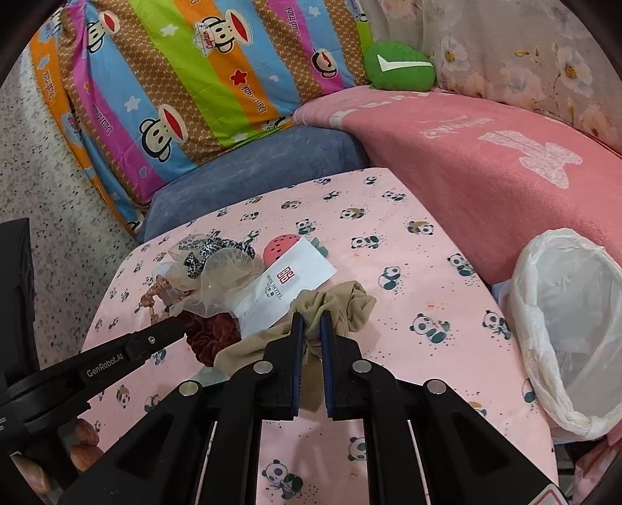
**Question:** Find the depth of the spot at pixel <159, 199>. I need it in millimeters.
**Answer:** around 732 mm

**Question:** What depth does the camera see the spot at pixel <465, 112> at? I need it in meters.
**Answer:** around 0.509 m

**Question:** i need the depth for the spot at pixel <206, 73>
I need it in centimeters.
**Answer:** around 62.4 cm

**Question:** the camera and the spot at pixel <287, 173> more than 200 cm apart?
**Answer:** no

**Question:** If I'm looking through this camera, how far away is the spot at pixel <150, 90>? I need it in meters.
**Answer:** around 0.560 m

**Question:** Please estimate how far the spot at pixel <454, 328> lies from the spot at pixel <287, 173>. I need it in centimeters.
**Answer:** around 59.9 cm

